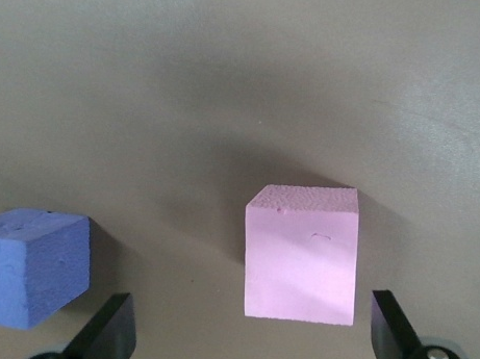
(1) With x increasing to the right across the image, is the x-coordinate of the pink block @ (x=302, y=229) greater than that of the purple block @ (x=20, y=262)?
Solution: yes
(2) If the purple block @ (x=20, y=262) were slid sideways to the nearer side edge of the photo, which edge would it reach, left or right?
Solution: left
